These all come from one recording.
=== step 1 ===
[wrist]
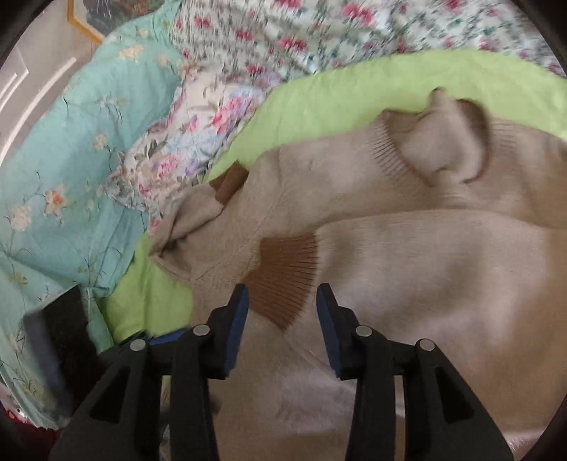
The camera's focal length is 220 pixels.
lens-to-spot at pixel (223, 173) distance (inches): 13.6
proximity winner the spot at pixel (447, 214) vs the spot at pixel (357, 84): spot at pixel (447, 214)
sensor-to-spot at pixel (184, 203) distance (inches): 13.9
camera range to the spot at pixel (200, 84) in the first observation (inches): 15.4
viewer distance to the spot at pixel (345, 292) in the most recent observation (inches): 5.0
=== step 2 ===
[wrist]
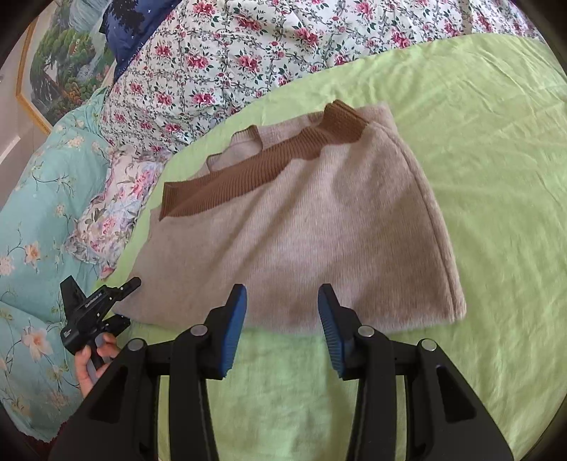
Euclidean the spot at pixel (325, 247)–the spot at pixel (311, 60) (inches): 16.6
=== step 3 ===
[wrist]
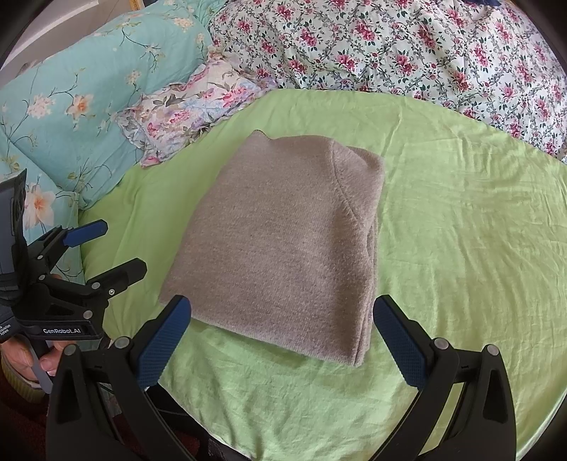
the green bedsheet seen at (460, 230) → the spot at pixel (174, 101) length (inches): 27.4
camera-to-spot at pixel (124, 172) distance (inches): 18.8
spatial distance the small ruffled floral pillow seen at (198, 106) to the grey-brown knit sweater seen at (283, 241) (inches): 20.2
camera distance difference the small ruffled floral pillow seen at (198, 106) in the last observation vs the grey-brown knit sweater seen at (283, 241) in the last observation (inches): 11.1
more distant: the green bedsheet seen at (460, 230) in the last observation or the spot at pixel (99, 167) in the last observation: spot at pixel (99, 167) in the last observation
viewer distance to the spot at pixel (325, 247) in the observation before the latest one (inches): 6.7
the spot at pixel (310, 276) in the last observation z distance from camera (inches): 7.6
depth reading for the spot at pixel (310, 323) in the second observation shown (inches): 5.8
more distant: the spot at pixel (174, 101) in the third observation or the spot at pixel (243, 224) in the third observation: spot at pixel (174, 101) in the third observation
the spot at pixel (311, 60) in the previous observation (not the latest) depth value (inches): 13.6
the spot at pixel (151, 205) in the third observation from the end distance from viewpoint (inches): 18.0
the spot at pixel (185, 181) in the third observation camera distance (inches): 16.4
